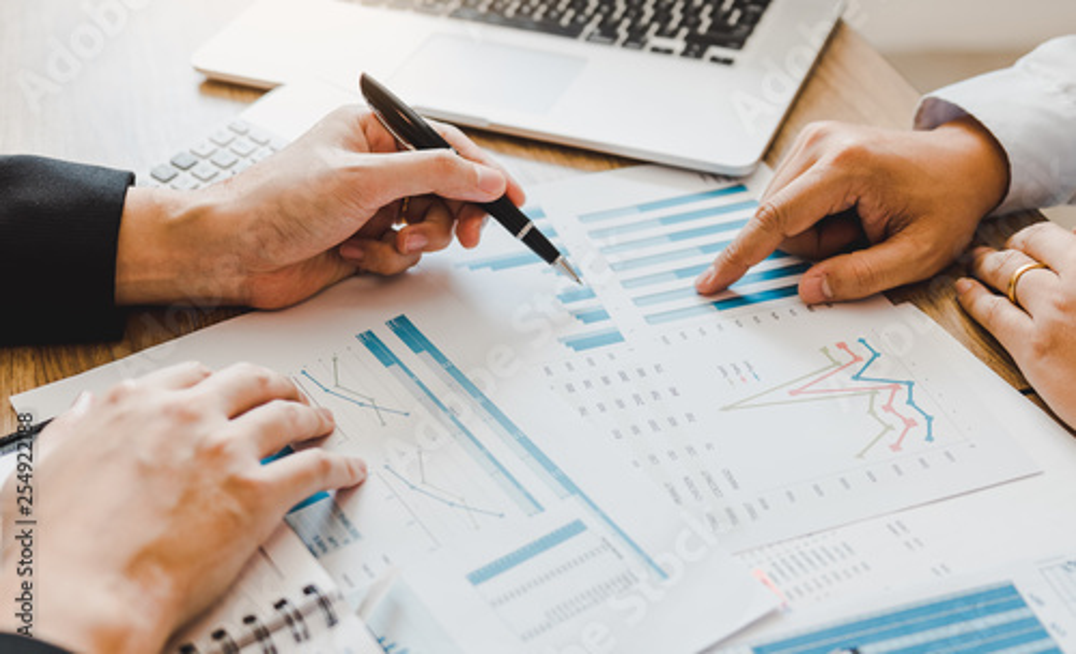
camera range to the black pen at x=433, y=140: 609 millimetres
